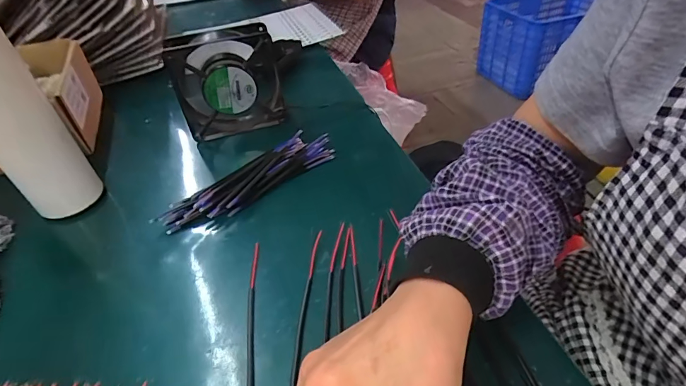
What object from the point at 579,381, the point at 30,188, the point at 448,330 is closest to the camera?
the point at 448,330

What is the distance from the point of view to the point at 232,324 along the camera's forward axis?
0.31 m

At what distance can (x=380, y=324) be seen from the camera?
21.2 centimetres

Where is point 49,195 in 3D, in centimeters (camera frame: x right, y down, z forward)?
(-29.0, 0.2, 39.6)

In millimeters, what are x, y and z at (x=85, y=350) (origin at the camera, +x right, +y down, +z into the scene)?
(-197, 121, 308)

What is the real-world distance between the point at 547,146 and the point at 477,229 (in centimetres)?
12.0

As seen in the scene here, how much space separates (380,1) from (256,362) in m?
1.01

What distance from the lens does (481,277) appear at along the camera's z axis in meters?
0.25

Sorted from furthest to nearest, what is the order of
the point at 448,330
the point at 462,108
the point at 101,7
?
the point at 462,108, the point at 101,7, the point at 448,330

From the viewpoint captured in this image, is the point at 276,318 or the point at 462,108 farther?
the point at 462,108

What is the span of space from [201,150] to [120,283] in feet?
0.67

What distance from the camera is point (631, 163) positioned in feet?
0.71

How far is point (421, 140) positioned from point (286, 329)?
5.133 ft

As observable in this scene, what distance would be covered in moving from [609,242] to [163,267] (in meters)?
0.35

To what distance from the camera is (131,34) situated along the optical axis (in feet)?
1.97

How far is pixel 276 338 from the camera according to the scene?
29.7 cm

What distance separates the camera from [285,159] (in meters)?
0.44

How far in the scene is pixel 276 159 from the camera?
44.1 centimetres

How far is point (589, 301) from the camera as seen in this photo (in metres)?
0.34

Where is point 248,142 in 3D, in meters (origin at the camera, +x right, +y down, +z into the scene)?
(-0.123, -0.066, 0.517)

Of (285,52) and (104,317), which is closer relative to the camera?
(104,317)

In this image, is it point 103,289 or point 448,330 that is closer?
point 448,330

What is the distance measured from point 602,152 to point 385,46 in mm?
911
